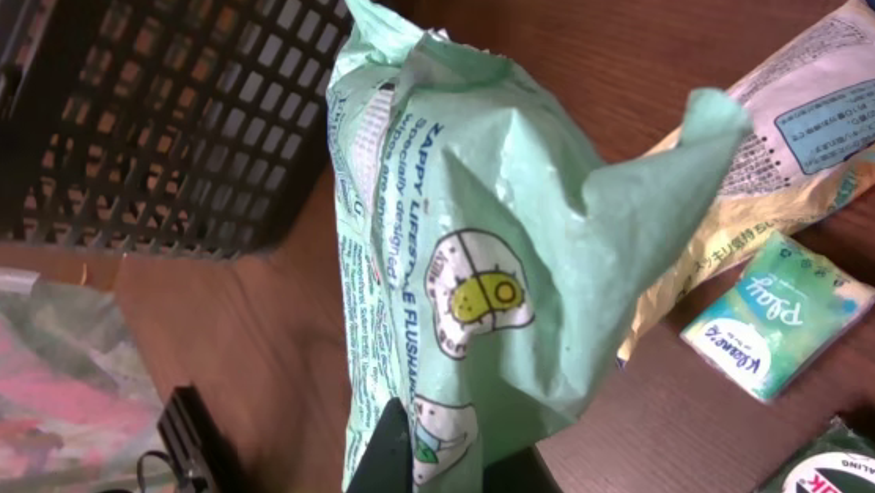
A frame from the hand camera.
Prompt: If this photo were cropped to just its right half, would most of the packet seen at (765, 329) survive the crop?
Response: yes

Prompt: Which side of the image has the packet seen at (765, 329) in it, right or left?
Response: right

